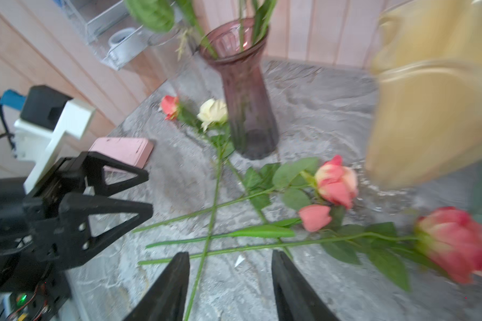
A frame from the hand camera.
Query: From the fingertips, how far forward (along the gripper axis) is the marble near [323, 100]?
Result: ~15.1 in.
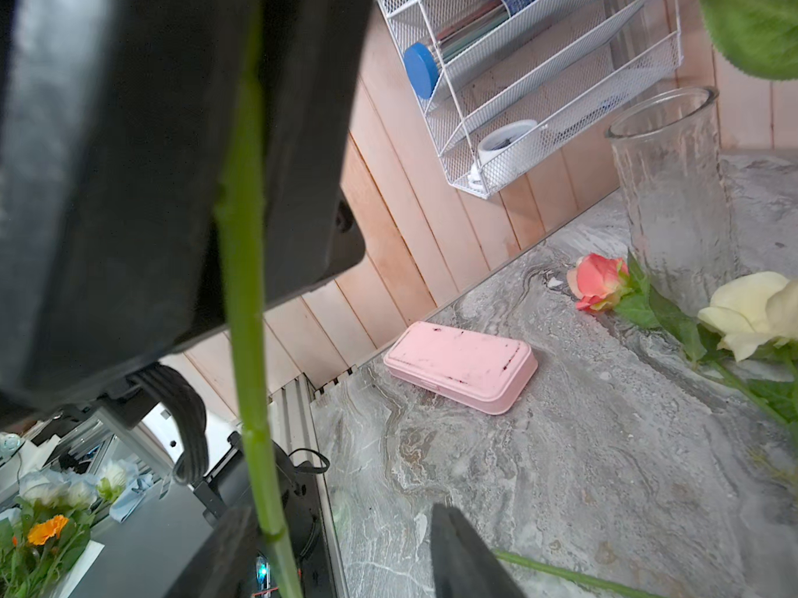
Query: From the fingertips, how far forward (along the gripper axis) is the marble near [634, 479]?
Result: ~6.6 in.
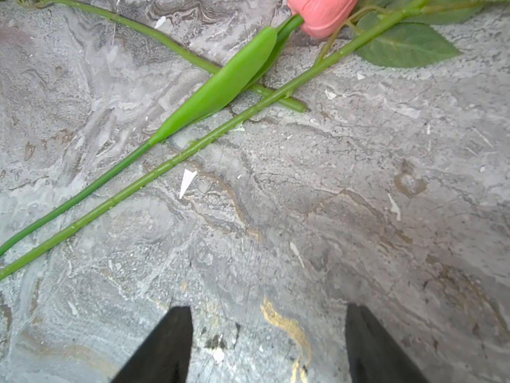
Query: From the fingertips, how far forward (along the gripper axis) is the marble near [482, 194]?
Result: ~2.2 in.
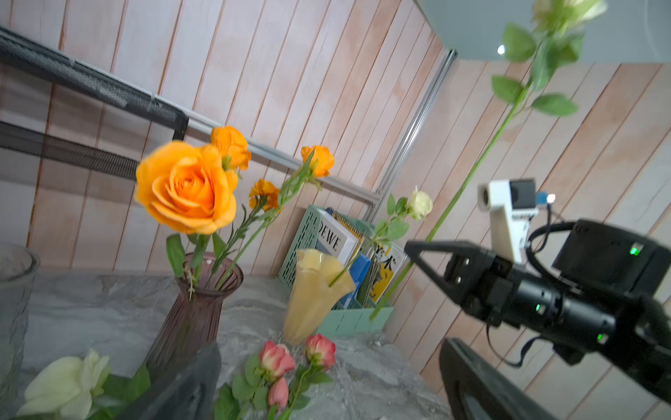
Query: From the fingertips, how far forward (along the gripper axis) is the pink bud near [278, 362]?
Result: ~9.0 in.
